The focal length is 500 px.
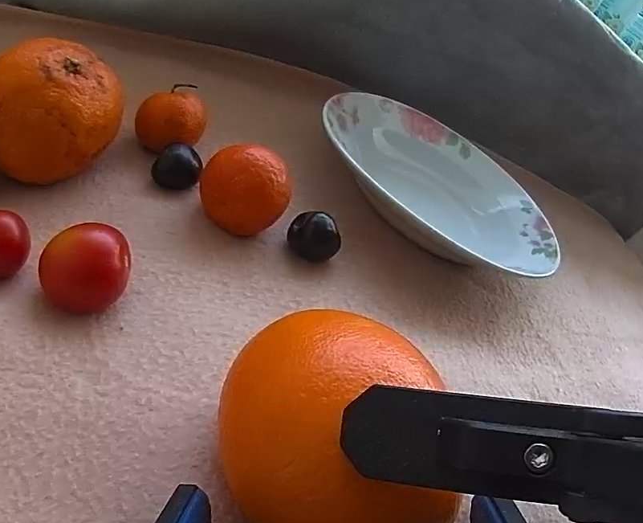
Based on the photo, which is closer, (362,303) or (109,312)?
(109,312)

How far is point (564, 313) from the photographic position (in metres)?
0.31

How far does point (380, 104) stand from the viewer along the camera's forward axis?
35.0 cm

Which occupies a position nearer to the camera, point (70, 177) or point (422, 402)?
point (422, 402)

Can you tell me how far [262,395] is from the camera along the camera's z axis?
0.11m

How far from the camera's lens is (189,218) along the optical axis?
0.709 feet

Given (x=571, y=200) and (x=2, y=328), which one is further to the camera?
(x=571, y=200)

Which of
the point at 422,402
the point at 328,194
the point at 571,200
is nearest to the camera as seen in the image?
the point at 422,402

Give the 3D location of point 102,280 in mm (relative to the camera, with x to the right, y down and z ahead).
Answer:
(-72, 4, 151)

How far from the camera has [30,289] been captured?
15.2 cm

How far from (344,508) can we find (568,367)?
0.23 metres

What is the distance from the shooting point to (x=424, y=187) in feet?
1.09

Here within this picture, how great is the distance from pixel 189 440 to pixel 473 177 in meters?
0.30

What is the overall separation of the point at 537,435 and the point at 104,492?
0.362 ft

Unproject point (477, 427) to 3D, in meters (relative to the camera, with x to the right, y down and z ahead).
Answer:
(0.026, 0.027, 0.075)

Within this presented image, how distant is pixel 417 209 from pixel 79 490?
0.25m

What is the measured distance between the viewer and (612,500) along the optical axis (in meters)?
0.06

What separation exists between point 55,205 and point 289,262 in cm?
10.8

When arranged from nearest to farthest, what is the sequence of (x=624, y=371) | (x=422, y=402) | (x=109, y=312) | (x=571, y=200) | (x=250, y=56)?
1. (x=422, y=402)
2. (x=109, y=312)
3. (x=624, y=371)
4. (x=250, y=56)
5. (x=571, y=200)

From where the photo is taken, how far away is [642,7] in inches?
20.65

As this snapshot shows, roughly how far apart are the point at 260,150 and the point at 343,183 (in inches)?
3.57

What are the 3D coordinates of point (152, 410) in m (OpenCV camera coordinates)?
(-0.052, 0.044, 0.140)

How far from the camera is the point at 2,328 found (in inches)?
5.34
